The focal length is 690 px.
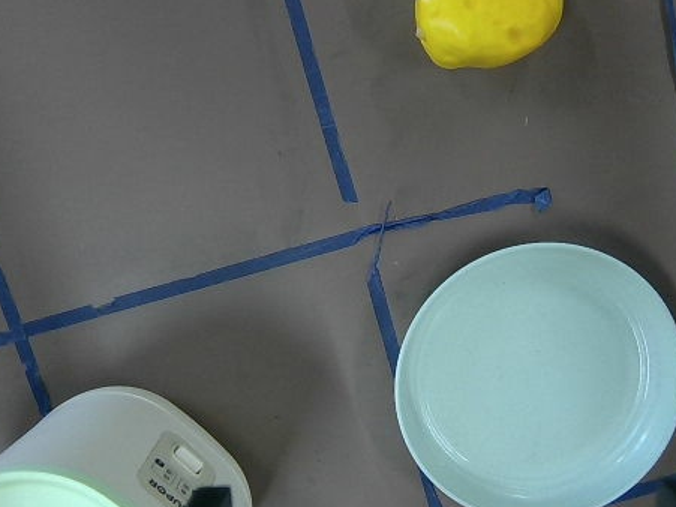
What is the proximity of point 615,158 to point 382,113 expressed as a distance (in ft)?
0.53

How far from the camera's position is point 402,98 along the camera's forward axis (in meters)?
0.46

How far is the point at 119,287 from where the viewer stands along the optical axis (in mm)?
489

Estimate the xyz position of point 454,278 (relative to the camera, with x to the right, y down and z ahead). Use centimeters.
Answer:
(7.8, 1.7, 45.8)

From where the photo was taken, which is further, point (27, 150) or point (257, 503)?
point (257, 503)

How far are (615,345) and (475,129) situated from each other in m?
0.18

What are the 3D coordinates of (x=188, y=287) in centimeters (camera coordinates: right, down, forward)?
(-10.2, 2.3, 48.7)

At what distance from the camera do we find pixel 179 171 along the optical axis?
473 millimetres

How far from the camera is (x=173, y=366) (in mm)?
497

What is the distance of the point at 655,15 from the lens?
44.2 cm

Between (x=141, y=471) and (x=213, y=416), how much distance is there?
0.12m

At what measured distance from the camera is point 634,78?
45.0 centimetres

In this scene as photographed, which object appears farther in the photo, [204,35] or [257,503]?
[257,503]

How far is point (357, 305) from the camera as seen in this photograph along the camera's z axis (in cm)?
48.5

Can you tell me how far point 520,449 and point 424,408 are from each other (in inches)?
3.09

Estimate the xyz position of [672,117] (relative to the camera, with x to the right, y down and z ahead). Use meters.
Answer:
(0.227, -0.092, 0.454)

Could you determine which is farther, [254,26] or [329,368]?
[329,368]

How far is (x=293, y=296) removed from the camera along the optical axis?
1.594 ft

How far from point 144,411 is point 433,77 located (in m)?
0.28

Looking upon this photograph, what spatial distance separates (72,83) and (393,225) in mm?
230

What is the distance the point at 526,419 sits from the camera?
48.8 cm
